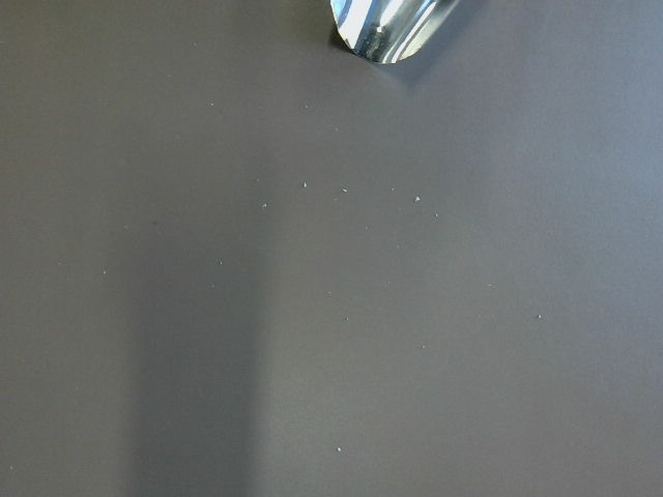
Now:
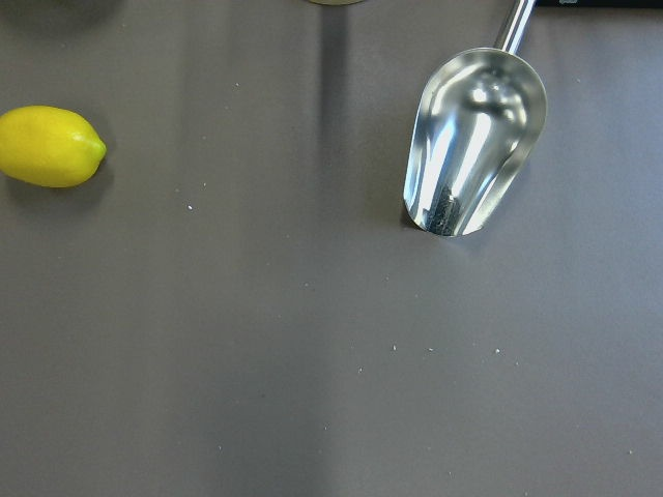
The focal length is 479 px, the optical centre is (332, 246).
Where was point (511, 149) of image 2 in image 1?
out of view
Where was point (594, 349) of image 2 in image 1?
[522, 207]
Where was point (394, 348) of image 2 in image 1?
[304, 185]
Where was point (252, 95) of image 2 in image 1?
out of view
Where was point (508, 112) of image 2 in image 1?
out of view
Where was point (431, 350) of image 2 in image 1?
[345, 191]
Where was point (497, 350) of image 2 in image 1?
[417, 198]
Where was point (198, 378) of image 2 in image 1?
[84, 198]
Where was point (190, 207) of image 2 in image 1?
out of view
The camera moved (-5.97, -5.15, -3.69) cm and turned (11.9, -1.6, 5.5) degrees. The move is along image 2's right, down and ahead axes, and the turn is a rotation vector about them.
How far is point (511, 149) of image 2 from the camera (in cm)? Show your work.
Same point in image 1: out of view, so can't triangulate
Depth by eye ≈ 37.8 cm
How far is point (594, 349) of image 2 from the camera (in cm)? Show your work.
Same point in image 1: (522, 207)
Lens distortion: small
With the camera's turn undone = (522, 207) rotated by (-11.9, 1.6, -5.5) degrees = (538, 288)
Parallax in y = 288 - 349 = -61 px
Pixels from centre = 288 - 246 = 42 px
Depth = (focal length * move down - pixels from centre * move ahead) / parallax = (479 * (-5.15) - 42 * (-3.69)) / (-61) = (-2466.85 - (-154.98)) / (-61) = -2311.87 / (-61) = 37.9 cm
